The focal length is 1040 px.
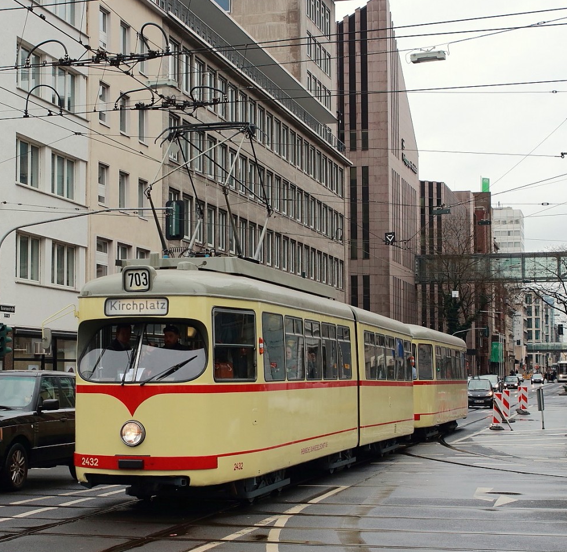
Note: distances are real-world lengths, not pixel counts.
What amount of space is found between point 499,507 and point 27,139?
27.6 m

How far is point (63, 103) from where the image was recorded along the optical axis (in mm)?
39084

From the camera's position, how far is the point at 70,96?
39929mm

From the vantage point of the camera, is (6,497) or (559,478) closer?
(6,497)

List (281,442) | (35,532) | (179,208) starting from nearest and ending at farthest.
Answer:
(35,532)
(281,442)
(179,208)

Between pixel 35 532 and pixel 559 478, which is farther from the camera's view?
pixel 559 478

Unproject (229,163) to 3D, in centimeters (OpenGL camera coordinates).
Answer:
(-277, 580, -5323)

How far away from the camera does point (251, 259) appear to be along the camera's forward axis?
14.2 meters

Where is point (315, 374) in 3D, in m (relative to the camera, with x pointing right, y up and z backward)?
(0.46, -1.44, -15.12)

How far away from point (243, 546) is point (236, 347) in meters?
2.98

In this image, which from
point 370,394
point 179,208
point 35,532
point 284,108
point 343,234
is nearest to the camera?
point 35,532

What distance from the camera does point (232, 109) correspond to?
53.7 m

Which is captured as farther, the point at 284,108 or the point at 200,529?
the point at 284,108

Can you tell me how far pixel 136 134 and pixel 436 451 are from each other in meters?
25.6

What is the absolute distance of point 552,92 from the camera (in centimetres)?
2471

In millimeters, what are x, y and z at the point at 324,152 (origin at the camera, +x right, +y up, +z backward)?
(2891, 8714, -72913)

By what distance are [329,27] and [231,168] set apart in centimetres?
5619

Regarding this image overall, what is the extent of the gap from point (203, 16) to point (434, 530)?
44.5m

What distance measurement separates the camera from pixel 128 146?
44118 millimetres

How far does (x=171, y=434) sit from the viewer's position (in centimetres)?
1125

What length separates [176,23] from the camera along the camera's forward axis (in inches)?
1823

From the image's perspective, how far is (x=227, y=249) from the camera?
152 ft

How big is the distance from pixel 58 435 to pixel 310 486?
12.9ft
